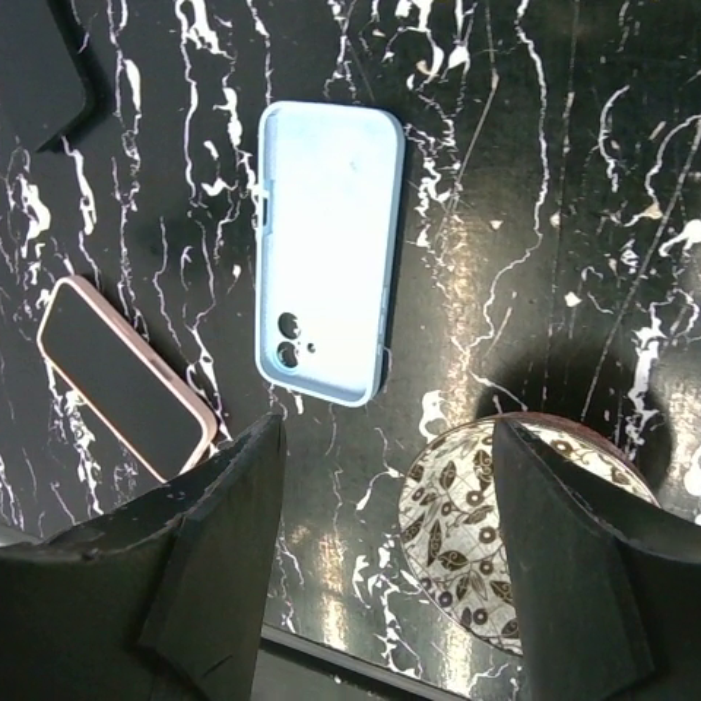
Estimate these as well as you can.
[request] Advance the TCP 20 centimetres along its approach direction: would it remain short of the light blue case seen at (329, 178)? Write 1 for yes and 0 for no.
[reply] 0
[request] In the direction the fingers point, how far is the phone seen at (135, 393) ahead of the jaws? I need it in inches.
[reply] About 5.8 inches.
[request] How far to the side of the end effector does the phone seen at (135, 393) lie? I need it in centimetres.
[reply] 17.3 centimetres left.
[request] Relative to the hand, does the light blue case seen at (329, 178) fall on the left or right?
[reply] Left.
